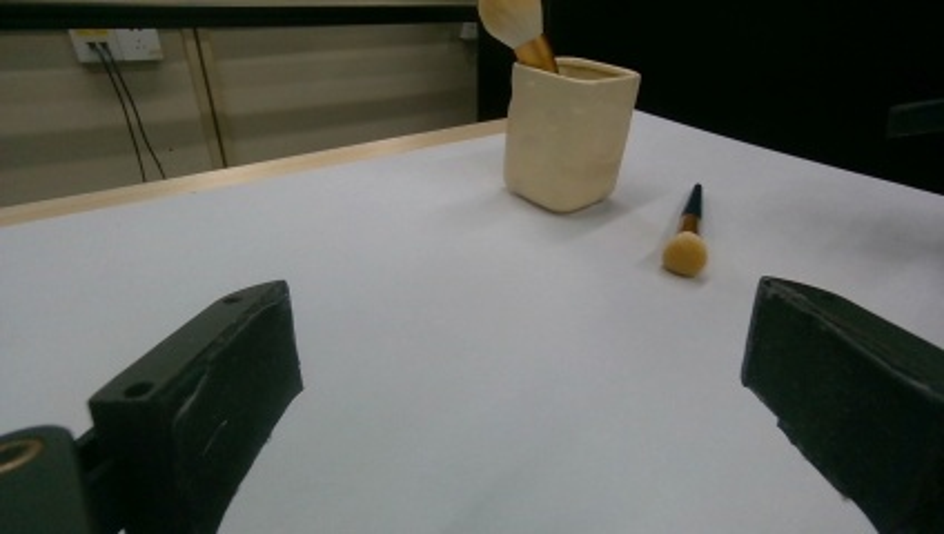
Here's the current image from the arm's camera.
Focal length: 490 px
the cream square cup at (x=571, y=105) aperture needed ... 9.6 cm
the cream square cup at (x=571, y=105) distance to camera ... 35.2 cm
